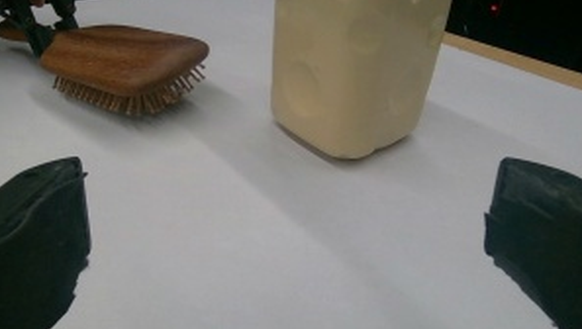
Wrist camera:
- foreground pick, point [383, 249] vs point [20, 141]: Point [383, 249].
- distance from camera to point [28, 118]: 290 millimeters.
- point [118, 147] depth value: 268 millimeters.
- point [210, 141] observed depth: 281 millimeters.
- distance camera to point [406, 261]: 209 millimeters.
